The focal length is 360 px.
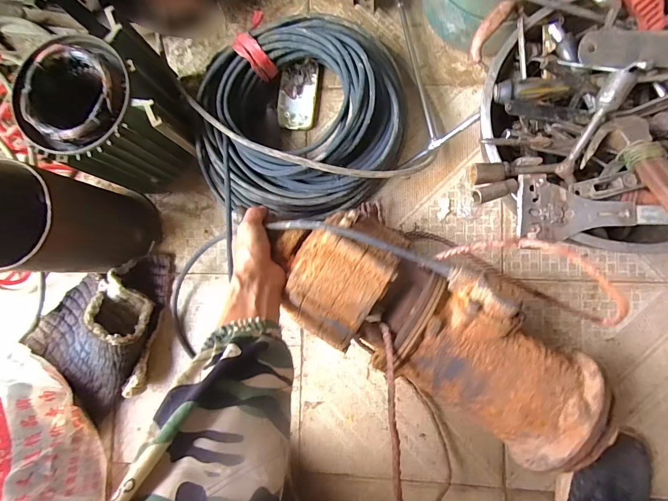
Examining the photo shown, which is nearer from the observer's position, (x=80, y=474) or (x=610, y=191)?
(x=610, y=191)

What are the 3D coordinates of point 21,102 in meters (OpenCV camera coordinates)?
(-0.373, -0.176, 0.438)

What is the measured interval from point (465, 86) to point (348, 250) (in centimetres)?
35.8

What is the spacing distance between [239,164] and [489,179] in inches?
13.21

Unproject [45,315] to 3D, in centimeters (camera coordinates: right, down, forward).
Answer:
(-46.8, 10.6, 58.4)

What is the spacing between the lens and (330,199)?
0.518m

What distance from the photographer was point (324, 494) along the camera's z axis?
0.548 m

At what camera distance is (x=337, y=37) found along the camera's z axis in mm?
488

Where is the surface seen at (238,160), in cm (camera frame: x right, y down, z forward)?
(-13.7, -12.9, 51.6)

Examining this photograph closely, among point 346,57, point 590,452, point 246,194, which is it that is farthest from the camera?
point 246,194

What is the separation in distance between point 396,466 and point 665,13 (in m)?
0.564

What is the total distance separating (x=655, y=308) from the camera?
0.507 metres

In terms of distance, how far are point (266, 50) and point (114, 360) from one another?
495mm

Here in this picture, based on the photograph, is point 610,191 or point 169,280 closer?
point 610,191

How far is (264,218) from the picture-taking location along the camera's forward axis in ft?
1.570

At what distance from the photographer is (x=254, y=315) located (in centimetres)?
37.7

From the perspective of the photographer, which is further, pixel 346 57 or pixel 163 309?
pixel 163 309

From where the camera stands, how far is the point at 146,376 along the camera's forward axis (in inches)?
22.06

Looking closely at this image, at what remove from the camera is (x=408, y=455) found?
531 mm

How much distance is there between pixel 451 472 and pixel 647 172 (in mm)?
464

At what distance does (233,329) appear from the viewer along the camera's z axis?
1.162ft

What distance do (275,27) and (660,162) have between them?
502 millimetres

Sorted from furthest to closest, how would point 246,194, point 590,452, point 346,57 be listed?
point 246,194, point 346,57, point 590,452
